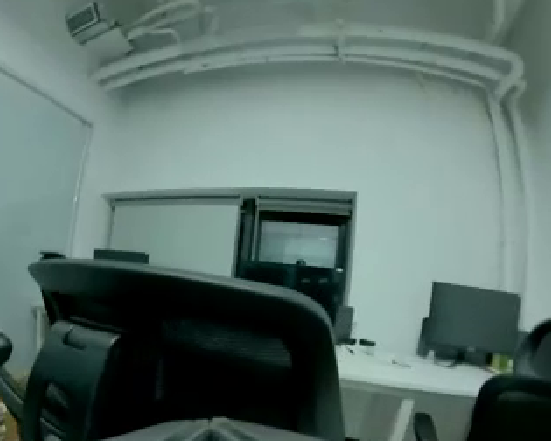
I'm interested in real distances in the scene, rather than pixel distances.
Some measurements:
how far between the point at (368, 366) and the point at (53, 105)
Somewhere around 2.77 m.
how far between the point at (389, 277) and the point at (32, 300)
Somewhere around 2.57 m.
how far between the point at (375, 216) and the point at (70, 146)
Somewhere around 2.42 m.
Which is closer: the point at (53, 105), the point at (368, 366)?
Looks like the point at (368, 366).
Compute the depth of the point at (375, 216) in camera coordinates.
About 1.82 m from the camera.
